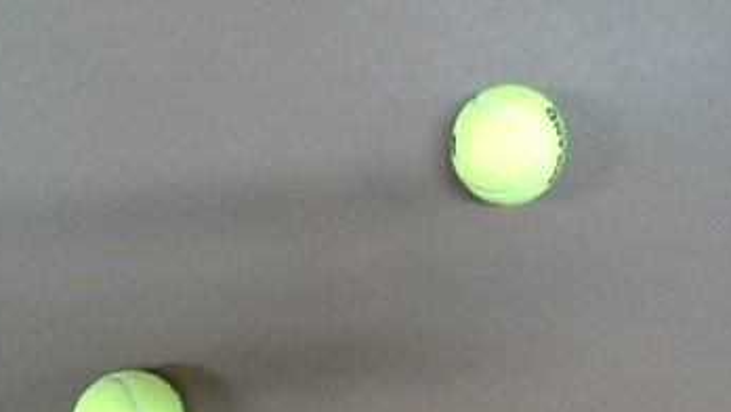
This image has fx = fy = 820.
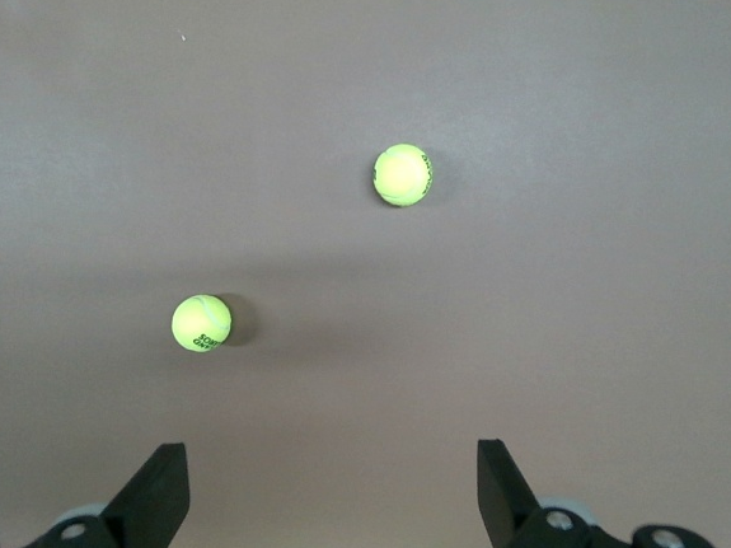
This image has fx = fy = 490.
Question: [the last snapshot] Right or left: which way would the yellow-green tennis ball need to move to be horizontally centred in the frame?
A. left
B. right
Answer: B.

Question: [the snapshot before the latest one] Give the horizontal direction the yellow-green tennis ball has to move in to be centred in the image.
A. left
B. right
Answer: A.

